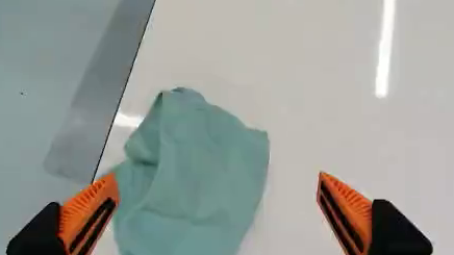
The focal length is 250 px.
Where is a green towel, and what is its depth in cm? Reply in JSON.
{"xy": [190, 177], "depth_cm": 27.3}
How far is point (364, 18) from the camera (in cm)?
39.9
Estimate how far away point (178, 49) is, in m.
0.384
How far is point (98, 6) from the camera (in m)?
1.283
